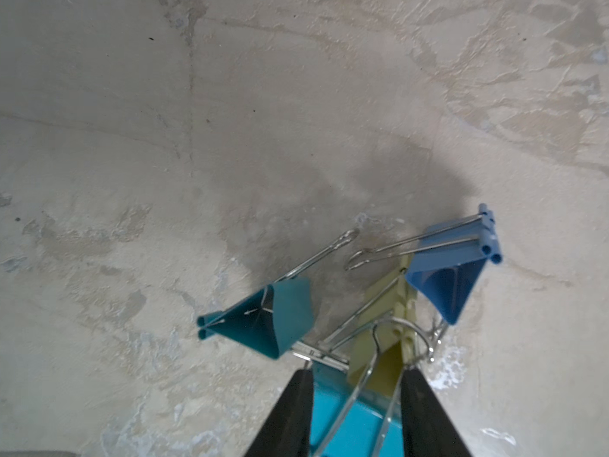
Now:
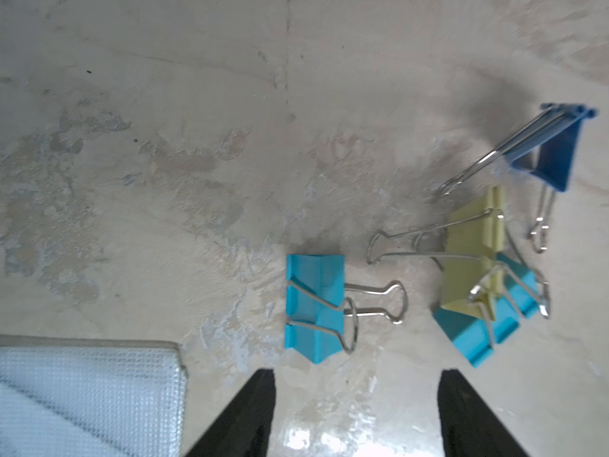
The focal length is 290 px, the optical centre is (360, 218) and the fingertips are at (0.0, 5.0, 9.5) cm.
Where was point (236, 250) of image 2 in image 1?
[139, 345]
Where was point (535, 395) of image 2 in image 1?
out of view
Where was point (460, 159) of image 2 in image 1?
[385, 240]
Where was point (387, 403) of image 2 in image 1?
out of view
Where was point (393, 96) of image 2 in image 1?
[311, 168]
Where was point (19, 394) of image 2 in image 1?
out of view
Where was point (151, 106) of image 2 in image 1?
[35, 179]
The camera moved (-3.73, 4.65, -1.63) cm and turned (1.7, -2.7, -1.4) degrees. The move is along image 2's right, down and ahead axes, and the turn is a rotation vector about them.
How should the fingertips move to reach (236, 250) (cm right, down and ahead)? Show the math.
Match in image 1: (139, 345)
Lens distortion: small
Without the rotation = (139, 345) rotated by (-1.7, 2.7, 1.4) degrees = (154, 346)
Parallax in y = 346 - 250 = 96 px
Pixels from centre = 346 - 218 = 128 px
Depth = (focal length * move down - pixels from centre * move ahead) / parallax = (290 * 4.65 - 128 * (-1.63)) / 96 = (1348.5 - (-208.64)) / 96 = 1557.14 / 96 = 16.2 cm
Right of the camera ~ -6.9 cm
Down from the camera ~ 1.6 cm
Offset = (right, down, depth) - fingertips = (-6.9, 1.6, 16.2) - (0.0, 5.0, 9.5) = (-6.9, -3.4, 6.7) cm
If I closed now, would that point be between the fingertips? no
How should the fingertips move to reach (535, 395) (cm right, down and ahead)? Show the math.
Match in image 1: out of view, so can't triangulate
Depth by eye ~ 15.4 cm
Right of the camera ~ 9.4 cm
Down from the camera ~ 8.8 cm
Offset = (right, down, depth) - fingertips = (9.4, 8.8, 15.4) - (0.0, 5.0, 9.5) = (9.4, 3.8, 5.9) cm
If I closed now, would that point be between the fingertips? no
